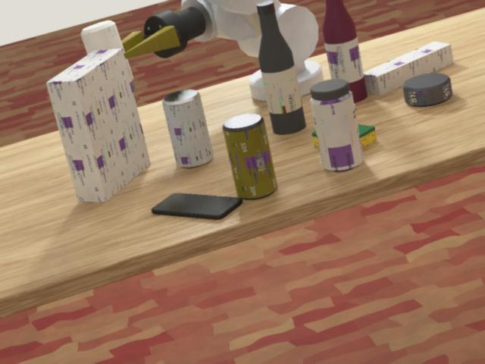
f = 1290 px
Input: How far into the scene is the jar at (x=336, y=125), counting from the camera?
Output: About 2.02 meters.
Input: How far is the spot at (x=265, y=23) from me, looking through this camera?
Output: About 2.21 meters.
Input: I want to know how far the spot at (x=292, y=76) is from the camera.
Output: About 2.24 meters.
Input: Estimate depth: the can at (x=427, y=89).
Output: About 2.24 meters.
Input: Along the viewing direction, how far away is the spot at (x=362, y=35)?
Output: About 5.41 meters.
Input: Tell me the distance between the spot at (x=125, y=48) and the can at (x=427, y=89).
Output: About 0.54 meters.
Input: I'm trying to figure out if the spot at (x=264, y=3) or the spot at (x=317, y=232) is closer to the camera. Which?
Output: The spot at (x=264, y=3).
